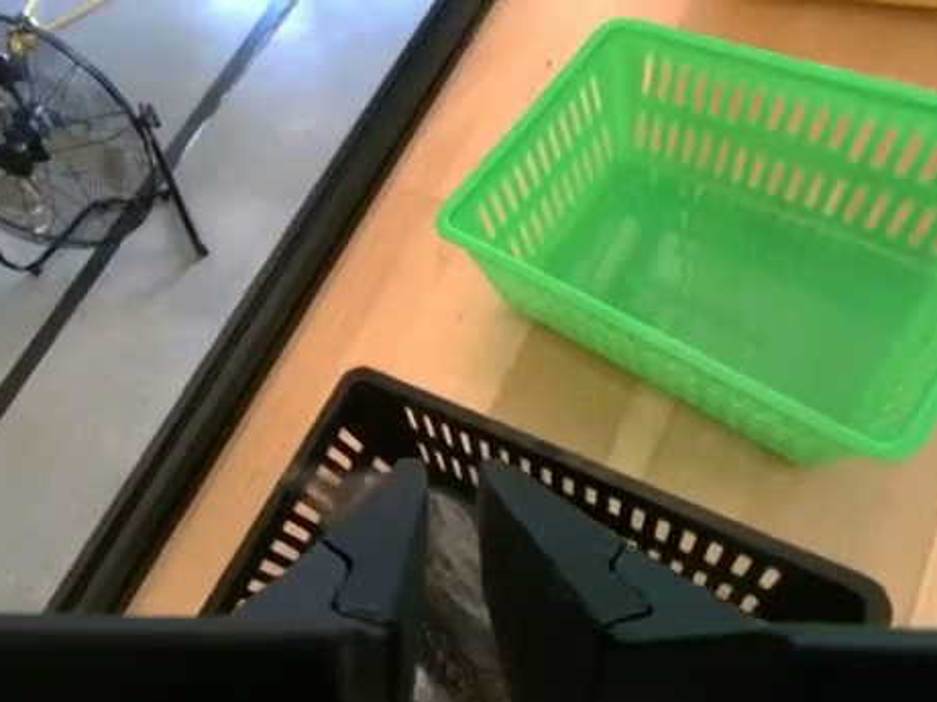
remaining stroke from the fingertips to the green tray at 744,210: 17 cm
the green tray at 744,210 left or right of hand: Right
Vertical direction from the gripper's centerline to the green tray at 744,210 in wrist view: Up
